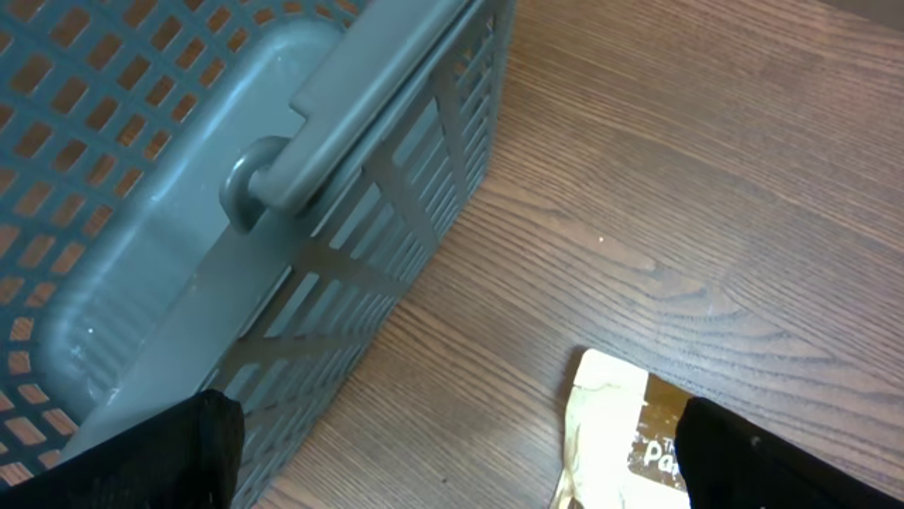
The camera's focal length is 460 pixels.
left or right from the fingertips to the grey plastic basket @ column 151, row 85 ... Left
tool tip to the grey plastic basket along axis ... 27.9 centimetres
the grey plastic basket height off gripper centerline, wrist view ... 3.8 centimetres up
